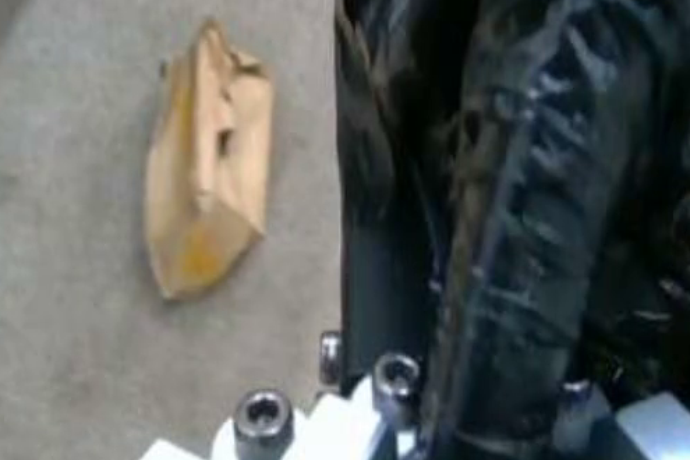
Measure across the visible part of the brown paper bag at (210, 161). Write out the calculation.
Physical size ≈ 10.0 cm
Endpoints: (147, 156), (269, 166)
Size in pixels = √((269 − 147)² + (166 − 156)²) = 122 px
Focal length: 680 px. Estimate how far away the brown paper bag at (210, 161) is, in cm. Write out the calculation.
Distance from the camera = focal length × physical size ÷ size in pixels = 680 × 10.0 ÷ 122 = 55.7 cm
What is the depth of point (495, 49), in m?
0.080
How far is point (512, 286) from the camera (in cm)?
7.8
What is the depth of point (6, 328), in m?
0.511
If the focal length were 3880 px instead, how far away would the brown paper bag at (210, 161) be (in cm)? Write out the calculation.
Distance from the camera = focal length × physical size ÷ size in pixels = 3880 × 10.0 ÷ 122 = 318.0 cm
